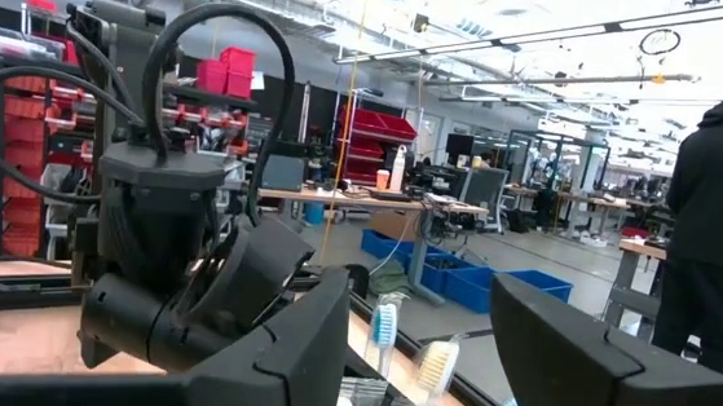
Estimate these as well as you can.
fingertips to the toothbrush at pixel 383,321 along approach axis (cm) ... 15.6
